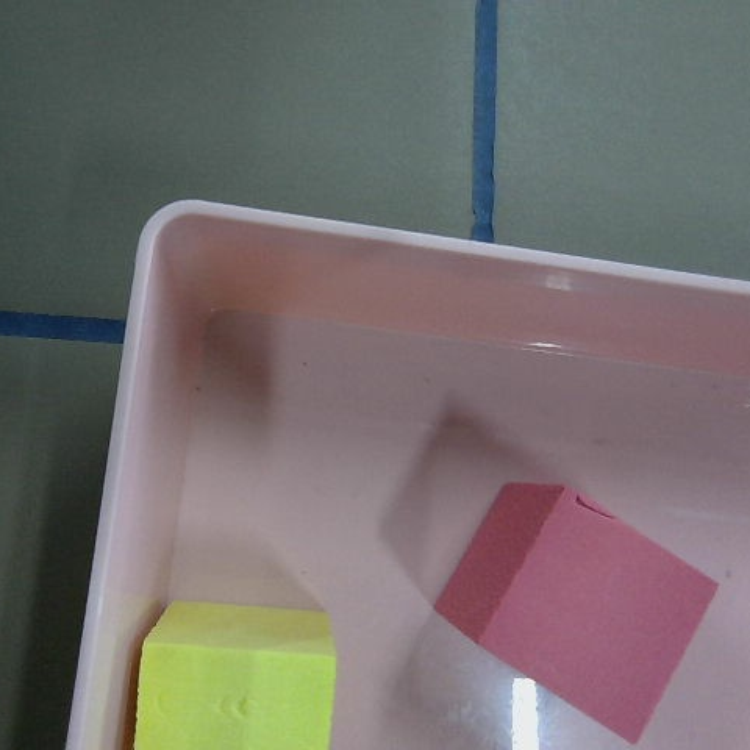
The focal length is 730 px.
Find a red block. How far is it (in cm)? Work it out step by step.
Pixel: (566, 592)
Endpoints: (530, 676), (626, 526)
Size in the image = sqrt((626 - 530)^2 + (676 - 526)^2) = 178 px
Real size: about 6.0 cm
Distance from the camera = focal length * real size / size in the image = 730 * 6.0 / 178 = 24.6 cm
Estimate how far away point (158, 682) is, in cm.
23.5
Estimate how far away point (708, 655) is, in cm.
30.7
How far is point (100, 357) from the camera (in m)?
0.301
